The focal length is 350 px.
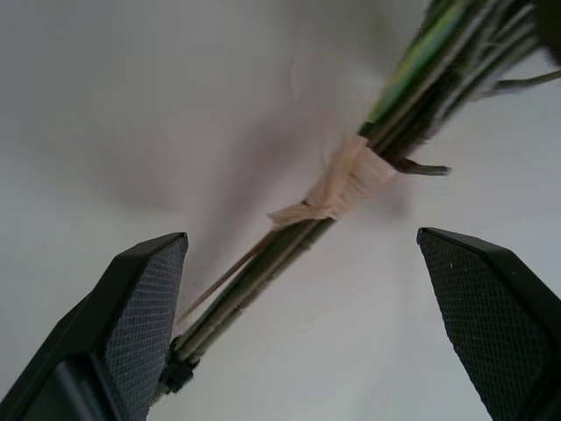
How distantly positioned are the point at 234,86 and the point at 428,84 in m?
0.05

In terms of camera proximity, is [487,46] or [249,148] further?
[249,148]

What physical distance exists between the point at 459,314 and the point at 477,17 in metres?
0.07

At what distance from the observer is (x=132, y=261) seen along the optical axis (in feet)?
0.24

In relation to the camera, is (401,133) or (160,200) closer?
(401,133)

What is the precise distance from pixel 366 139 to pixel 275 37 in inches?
1.54

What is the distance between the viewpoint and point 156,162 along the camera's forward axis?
105 millimetres

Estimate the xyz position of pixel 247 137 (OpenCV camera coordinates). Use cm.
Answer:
(-0.8, -2.2, 10.4)

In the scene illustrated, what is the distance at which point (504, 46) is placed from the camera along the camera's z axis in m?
0.08

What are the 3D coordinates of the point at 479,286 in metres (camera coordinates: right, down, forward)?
(0.044, 0.017, 0.073)

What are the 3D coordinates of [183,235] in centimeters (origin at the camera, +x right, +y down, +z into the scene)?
(-2.5, 0.7, 9.4)

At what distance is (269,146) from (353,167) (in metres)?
0.03

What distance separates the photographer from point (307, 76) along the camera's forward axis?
0.320 ft

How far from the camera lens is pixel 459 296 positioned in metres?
0.08

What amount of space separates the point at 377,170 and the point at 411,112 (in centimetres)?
1.5

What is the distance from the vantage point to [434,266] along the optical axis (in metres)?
0.09

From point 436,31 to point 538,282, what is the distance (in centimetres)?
5.3

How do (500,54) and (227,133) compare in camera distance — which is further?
(227,133)

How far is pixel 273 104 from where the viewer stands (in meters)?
0.10

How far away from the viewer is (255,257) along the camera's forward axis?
9.8 centimetres

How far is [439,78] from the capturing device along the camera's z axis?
73mm
